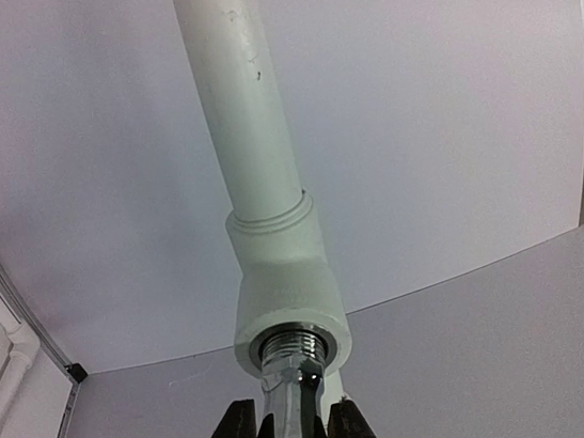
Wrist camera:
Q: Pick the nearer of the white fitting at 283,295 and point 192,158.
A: the white fitting at 283,295
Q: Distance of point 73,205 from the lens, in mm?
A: 400 mm
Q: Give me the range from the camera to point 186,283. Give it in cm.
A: 47.3 cm
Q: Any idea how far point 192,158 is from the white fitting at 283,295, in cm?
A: 31.9 cm
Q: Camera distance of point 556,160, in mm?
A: 482 mm
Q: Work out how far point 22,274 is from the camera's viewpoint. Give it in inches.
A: 16.7 in
